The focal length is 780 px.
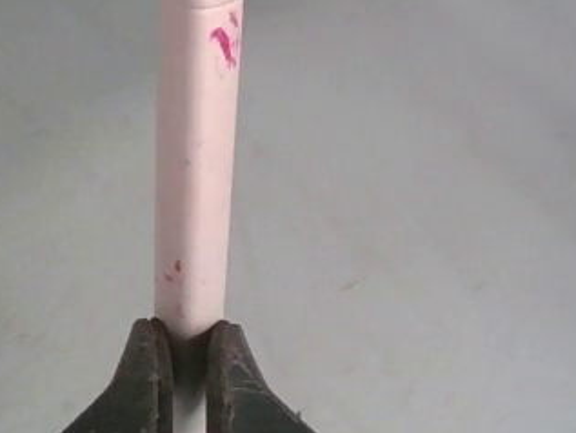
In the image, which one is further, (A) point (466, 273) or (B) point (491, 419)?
(A) point (466, 273)

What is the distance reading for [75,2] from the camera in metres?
0.33

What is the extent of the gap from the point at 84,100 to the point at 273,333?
0.391 ft

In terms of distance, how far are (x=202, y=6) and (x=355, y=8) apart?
1.013ft

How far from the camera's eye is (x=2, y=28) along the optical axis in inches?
12.23

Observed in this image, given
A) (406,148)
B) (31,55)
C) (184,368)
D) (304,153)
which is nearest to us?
(184,368)

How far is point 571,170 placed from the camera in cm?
41.0

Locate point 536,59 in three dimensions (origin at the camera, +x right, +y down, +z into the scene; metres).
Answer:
(0.135, -0.086, 0.447)

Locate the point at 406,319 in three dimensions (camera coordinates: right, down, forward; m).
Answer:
(0.047, 0.042, 0.319)

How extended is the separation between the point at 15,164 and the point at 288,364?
0.410ft

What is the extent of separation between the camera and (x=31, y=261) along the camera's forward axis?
0.870ft

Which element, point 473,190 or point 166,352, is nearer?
point 166,352

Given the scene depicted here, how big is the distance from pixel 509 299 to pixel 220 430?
0.28m

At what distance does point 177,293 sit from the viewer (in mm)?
132

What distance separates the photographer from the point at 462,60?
41.9cm

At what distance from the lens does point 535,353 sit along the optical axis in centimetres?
33.9

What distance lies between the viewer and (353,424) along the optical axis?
0.28m

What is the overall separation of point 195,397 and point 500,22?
1.291 ft

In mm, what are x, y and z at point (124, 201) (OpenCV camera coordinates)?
(-62, -6, 293)

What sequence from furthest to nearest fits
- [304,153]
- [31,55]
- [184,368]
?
[304,153] > [31,55] > [184,368]

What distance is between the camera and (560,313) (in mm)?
356

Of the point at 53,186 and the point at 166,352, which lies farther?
the point at 53,186

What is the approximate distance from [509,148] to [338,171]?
10.4cm
